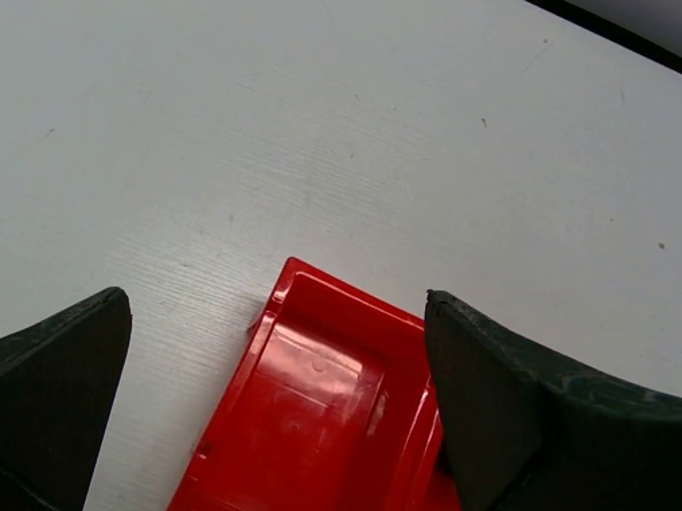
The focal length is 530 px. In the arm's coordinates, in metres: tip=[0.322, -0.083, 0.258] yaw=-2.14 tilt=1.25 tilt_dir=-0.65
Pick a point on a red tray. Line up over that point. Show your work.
Red tray: at (314, 464)
Spot straight below the gripper: (200, 382)
Offset right in the image ≈ 0.082 m
Offset up in the image ≈ -0.054 m
Image right, in the arm's axes = (cos(yaw), sin(yaw)) = (cos(-2.14), sin(-2.14)) = (-0.539, -0.842)
Image up, in the arm's axes = (-sin(yaw), cos(yaw)) = (0.842, -0.539)
Move = offset right × image right + offset up × image up = 0.082 × (-0.539, -0.842) + (-0.054) × (0.842, -0.539) = (-0.090, -0.040) m
New position = tip + move = (0.322, -0.083) + (-0.090, -0.040) = (0.232, -0.123) m
Length of the move = √((-0.090)² + (-0.040)²) = 0.098 m
Lined up to begin with (within 0.02 m)? 0.098 ≥ 0.02, so no
